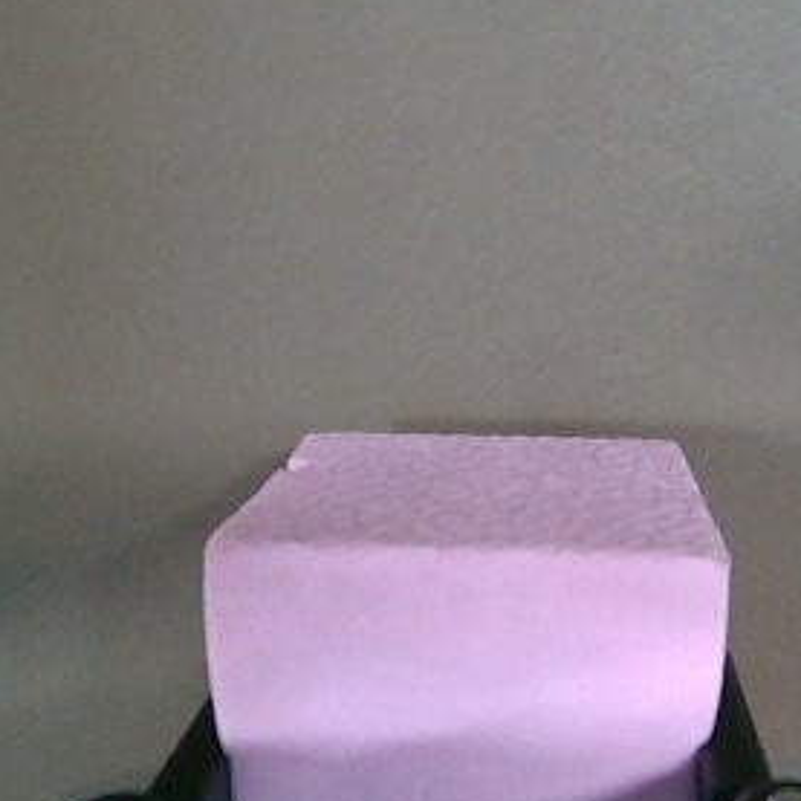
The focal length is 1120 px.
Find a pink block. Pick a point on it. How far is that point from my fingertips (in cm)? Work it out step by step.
Where the fingertips would meet: pixel (483, 698), depth ≈ 16.4 cm
Pink block: pixel (469, 631), depth ≈ 12.1 cm
Forward = object depth - fingertip depth = 12.1 - 16.4 = -4.3 cm
Right of the fingertips ≈ 0.1 cm
Down from the fingertips ≈ -2.3 cm
Straight-line distance = √(forward² + right² + down²) = √((-4.3)² + 0.1² + (-2.3)²) = 4.9 cm
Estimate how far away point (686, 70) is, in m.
0.197
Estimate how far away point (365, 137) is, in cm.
19.9
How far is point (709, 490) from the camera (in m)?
0.201
